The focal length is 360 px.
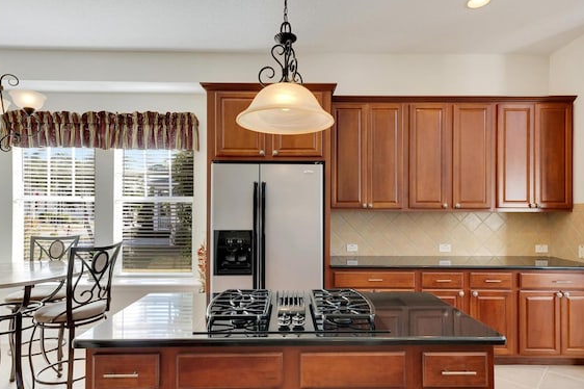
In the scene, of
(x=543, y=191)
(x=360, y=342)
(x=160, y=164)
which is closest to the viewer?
(x=360, y=342)

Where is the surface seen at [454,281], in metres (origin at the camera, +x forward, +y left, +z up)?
(3.18, -1.43, -0.76)

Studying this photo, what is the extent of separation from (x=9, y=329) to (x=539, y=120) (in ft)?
17.9

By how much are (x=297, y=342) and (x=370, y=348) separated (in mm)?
277

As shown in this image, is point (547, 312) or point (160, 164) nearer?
point (547, 312)

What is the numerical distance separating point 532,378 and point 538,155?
1.98 meters

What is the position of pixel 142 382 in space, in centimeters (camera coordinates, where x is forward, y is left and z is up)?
(130, 54, -68)

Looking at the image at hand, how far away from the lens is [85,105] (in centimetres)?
397

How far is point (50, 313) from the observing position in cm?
252

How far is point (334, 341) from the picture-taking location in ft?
4.25

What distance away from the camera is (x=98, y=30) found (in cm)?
320

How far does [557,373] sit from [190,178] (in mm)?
3932

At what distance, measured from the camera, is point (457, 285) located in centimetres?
318

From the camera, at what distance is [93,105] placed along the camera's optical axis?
3.97 meters

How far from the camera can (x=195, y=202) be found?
160 inches

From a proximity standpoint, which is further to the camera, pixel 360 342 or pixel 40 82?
pixel 40 82

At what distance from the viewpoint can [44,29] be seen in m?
3.18

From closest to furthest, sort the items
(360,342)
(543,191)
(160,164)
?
(360,342) → (543,191) → (160,164)

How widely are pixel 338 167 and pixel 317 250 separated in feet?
2.83

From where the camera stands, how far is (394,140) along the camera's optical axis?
3484 millimetres

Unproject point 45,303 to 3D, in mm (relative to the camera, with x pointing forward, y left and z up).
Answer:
(2831, 1939, -854)

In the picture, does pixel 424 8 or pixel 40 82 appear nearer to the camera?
pixel 424 8

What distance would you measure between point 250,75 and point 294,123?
2173mm
